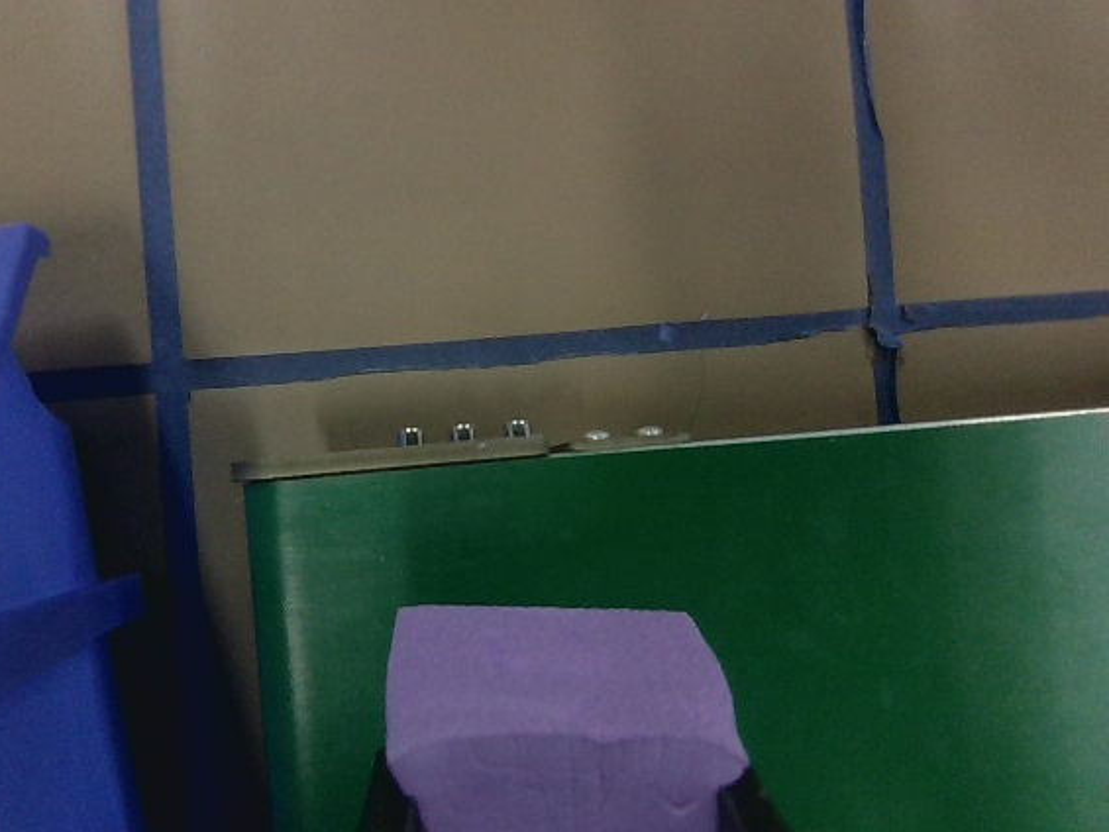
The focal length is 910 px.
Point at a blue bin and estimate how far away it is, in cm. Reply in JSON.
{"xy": [6, 829], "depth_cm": 18.3}
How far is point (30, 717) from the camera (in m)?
0.205
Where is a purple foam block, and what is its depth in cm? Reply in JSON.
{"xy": [566, 746], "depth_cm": 13.4}
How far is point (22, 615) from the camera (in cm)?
20.2
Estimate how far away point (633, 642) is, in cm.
15.4
